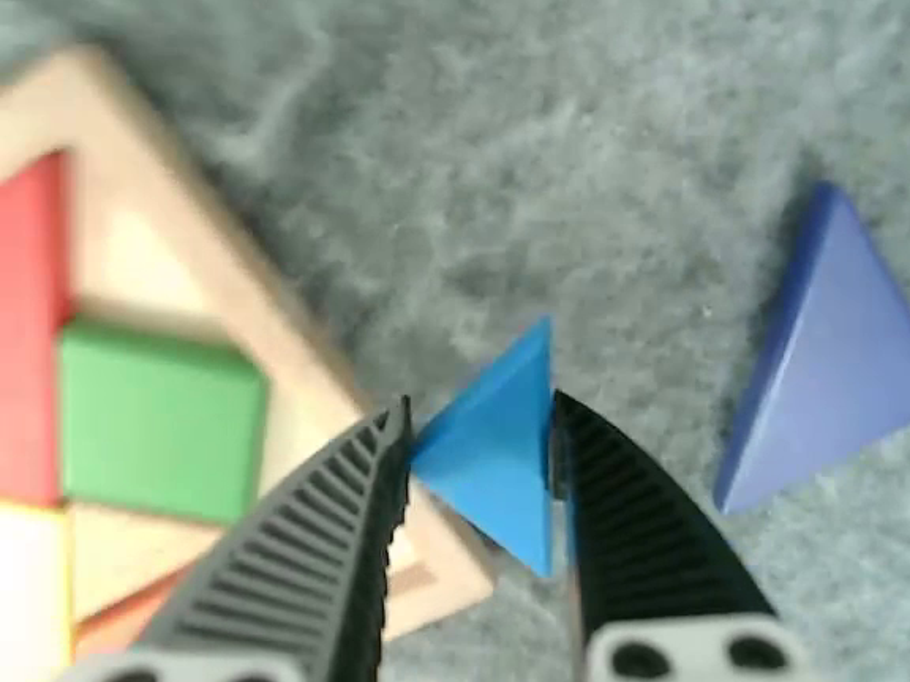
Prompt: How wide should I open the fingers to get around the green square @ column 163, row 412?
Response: 3.5 cm

